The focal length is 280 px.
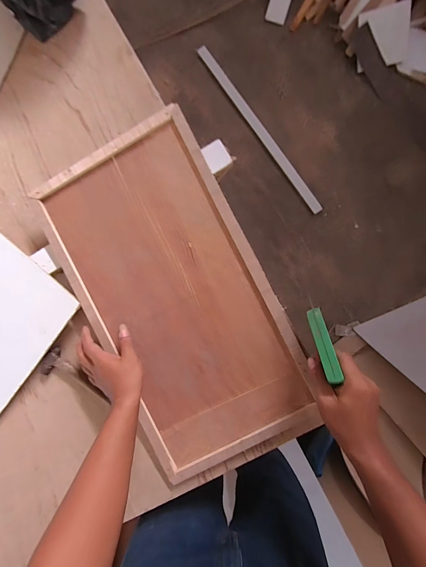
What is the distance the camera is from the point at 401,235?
3.865ft

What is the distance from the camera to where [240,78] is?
128.5 cm

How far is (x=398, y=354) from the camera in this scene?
100.6cm

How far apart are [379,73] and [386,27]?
154mm

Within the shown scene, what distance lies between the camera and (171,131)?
0.522 meters

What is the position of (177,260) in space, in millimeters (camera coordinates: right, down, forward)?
(-67, -44, 535)

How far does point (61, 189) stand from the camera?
544mm

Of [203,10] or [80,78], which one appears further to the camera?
[203,10]

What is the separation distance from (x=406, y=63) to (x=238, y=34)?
0.730 meters

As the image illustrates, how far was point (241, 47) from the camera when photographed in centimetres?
128.1

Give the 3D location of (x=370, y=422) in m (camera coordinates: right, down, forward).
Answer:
(0.208, 0.184, 0.373)

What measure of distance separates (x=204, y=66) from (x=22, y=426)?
1.539 metres

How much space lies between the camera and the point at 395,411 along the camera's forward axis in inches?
36.09

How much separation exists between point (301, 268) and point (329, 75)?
86.4 cm

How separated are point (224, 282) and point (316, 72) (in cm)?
125.8

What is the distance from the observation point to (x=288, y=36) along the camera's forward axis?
4.137 ft

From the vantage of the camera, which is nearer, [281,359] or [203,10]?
[281,359]

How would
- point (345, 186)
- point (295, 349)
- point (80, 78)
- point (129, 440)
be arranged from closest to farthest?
point (129, 440) < point (295, 349) < point (80, 78) < point (345, 186)

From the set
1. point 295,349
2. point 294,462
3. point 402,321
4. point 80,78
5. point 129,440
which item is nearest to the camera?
point 129,440

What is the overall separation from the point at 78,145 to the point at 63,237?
20.9cm

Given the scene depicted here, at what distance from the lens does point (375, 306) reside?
1.196 metres

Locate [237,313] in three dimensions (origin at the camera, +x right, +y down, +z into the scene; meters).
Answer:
(0.047, 0.058, 0.533)

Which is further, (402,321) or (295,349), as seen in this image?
(402,321)
